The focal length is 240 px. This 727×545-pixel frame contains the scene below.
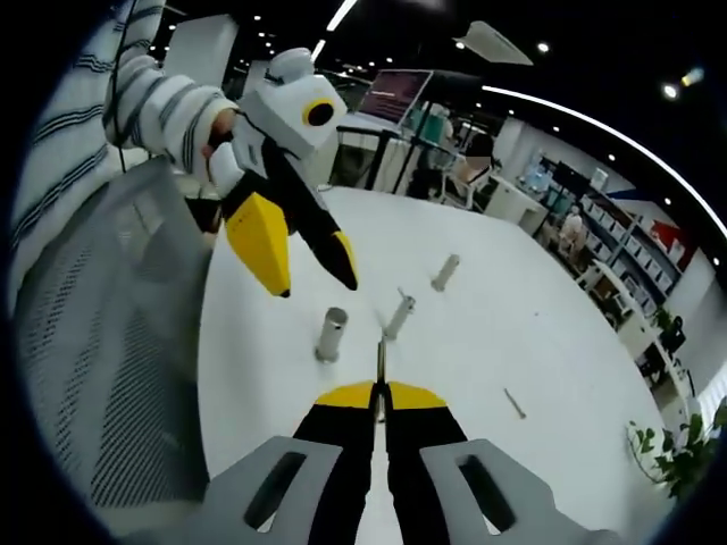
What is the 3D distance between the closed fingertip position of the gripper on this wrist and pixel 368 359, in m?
0.127

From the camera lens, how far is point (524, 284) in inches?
20.71

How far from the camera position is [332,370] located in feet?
0.738

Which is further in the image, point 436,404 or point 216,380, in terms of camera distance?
point 216,380

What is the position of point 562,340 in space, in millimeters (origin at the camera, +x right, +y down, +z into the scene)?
(415, 139, 401)

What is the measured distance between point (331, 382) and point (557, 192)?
4084 mm

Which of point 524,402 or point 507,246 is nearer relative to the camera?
point 524,402

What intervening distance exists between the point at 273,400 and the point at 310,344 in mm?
74

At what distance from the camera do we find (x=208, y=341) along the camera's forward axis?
196 mm

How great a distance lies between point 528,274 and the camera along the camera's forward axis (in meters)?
0.593

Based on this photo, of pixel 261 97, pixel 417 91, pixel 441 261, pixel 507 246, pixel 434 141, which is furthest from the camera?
pixel 434 141

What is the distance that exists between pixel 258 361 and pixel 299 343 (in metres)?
0.049

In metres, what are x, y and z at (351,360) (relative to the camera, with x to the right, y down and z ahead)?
(-0.025, 0.087, 0.242)

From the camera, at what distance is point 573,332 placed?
1.452ft

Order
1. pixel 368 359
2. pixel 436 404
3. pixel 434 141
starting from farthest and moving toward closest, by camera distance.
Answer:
pixel 434 141 > pixel 368 359 > pixel 436 404

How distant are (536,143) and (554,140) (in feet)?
1.592

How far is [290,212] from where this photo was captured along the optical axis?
19.3 centimetres

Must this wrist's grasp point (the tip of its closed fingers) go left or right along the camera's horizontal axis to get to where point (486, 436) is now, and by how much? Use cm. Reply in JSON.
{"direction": "right", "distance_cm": 12.1}

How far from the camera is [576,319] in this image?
1.653 feet

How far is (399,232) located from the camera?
0.501 m

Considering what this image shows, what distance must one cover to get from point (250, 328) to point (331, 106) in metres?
0.224

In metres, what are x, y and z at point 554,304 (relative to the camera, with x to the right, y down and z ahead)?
(0.483, 0.074, 0.515)

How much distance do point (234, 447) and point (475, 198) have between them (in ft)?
12.837

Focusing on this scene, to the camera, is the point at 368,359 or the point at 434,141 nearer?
the point at 368,359

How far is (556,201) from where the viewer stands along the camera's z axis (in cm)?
277.7

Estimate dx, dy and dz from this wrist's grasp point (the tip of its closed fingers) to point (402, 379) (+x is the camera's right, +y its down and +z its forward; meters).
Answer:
(0.025, 0.048, 0.115)

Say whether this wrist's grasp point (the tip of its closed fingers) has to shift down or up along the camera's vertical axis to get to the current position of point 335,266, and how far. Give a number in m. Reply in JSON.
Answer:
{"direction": "up", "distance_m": 0.071}
